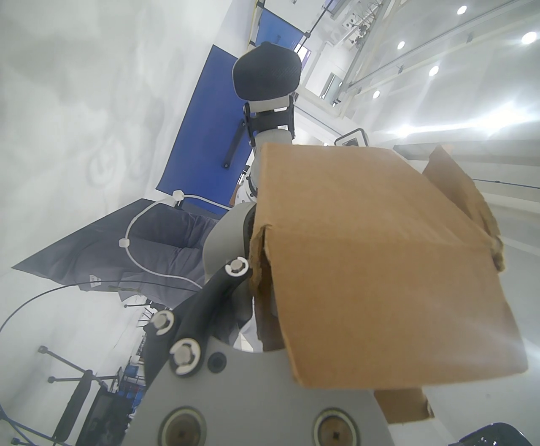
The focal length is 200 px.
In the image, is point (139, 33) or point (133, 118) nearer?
point (139, 33)

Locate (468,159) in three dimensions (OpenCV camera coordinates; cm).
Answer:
(456.7, -141.7, 415.9)

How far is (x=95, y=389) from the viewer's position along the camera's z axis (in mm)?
1710

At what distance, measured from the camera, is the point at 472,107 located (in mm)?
3714

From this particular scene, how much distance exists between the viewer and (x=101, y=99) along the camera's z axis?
0.178m

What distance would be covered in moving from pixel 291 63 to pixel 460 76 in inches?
243.57

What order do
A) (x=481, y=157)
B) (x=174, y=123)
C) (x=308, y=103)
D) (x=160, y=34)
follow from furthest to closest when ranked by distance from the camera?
1. (x=308, y=103)
2. (x=481, y=157)
3. (x=174, y=123)
4. (x=160, y=34)

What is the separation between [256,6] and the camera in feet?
12.271

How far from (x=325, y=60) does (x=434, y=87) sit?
326.8 cm

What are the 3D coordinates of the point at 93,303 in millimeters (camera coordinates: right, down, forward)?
(-1810, 866, 2071)

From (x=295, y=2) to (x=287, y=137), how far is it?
4928 mm

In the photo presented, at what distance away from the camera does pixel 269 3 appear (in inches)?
140.27

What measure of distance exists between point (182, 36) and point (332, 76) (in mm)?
7837

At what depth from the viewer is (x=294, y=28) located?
3.899 metres

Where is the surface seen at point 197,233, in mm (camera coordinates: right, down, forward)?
(-298, 47, 925)

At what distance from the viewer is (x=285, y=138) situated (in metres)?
0.211

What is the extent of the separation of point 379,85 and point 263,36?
146.63 inches

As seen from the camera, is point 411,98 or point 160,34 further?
point 411,98

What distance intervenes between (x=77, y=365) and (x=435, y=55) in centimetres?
819.0

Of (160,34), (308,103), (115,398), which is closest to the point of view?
(160,34)

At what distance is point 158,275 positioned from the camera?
687 millimetres

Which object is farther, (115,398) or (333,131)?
(333,131)

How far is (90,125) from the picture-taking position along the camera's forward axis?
0.181m
